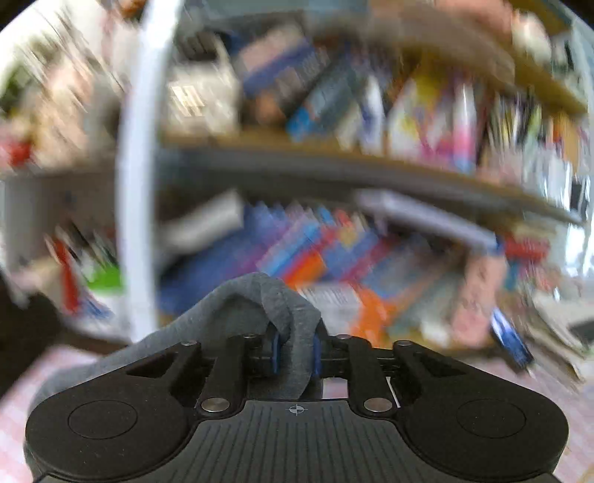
Tell me the distance from the viewpoint to the spot at x=431, y=327.
Roughly 432 mm.
Tell me the distance from the viewpoint to the spot at x=533, y=262.
Roughly 473 mm.
Tell me the distance from the viewpoint to the spot at x=493, y=167.
Roughly 406 mm.
Tell me the distance from the viewpoint to the spot at x=297, y=270.
Roughly 429 mm.
Tell me the distance from the viewpoint to the spot at x=133, y=139.
Roughly 276 mm.
Tell me the distance from the viewpoint to the spot at x=483, y=363.
Roughly 415 mm.
Is the spot at x=472, y=82 at less than 800 mm from the camera? Answer yes or no.
Yes.
